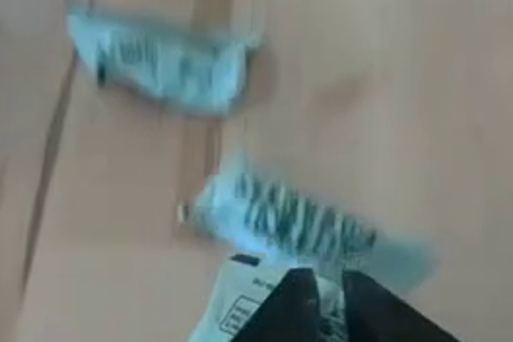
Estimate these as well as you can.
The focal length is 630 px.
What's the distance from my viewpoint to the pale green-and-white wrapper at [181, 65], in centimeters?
16.6cm.
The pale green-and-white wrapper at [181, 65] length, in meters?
0.047m.
